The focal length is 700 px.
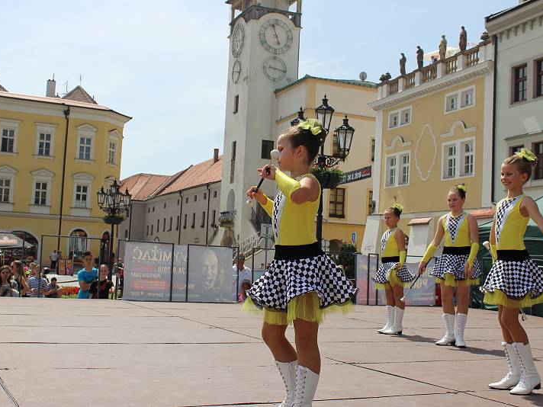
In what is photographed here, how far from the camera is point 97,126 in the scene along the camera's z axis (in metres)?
59.8

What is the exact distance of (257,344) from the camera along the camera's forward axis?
8210 mm

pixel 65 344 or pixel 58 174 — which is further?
pixel 58 174

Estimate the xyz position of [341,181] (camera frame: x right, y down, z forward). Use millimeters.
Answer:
(1756, -547, 17693)

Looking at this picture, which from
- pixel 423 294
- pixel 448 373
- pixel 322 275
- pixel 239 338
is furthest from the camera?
pixel 423 294

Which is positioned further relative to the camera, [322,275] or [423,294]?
[423,294]

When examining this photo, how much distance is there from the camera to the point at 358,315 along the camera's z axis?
551 inches

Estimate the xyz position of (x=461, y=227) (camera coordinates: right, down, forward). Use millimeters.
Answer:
(2538, 320, 9383)

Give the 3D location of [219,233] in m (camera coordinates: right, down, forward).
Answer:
(-4.22, 2.44, 56.80)

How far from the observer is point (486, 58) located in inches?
1228

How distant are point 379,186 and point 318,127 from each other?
33.9 meters

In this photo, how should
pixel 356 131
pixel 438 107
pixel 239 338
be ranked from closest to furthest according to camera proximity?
1. pixel 239 338
2. pixel 438 107
3. pixel 356 131

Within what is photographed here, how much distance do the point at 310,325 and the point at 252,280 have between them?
14.4 metres

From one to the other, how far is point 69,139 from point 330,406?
57467 millimetres

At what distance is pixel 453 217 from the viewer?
9477 mm

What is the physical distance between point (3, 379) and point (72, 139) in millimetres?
56543

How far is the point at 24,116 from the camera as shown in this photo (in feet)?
190

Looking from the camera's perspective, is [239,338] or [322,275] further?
[239,338]

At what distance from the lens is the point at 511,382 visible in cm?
610

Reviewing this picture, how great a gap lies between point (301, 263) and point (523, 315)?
143 inches

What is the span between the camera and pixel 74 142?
5941cm

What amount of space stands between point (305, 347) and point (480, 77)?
29.3 m

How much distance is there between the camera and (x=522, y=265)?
6.49 m
